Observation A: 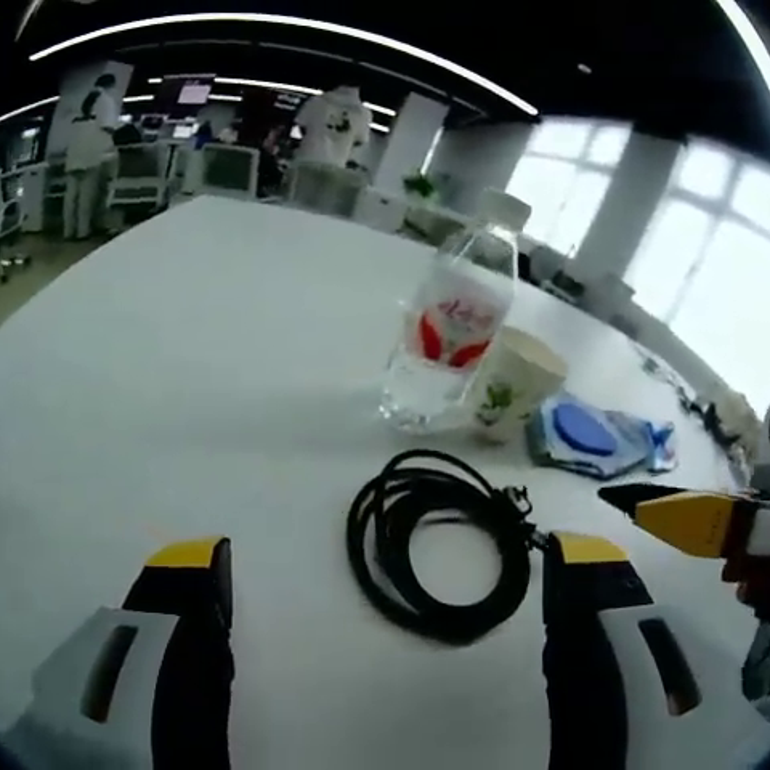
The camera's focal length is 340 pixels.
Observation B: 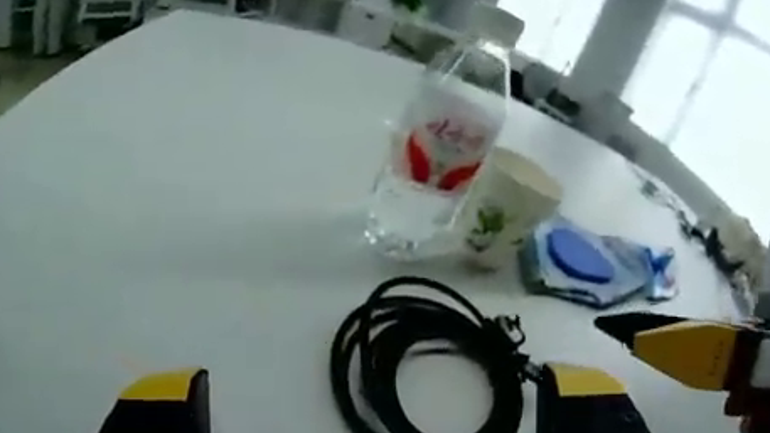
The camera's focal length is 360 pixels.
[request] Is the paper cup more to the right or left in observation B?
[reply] right
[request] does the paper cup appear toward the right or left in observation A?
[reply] right
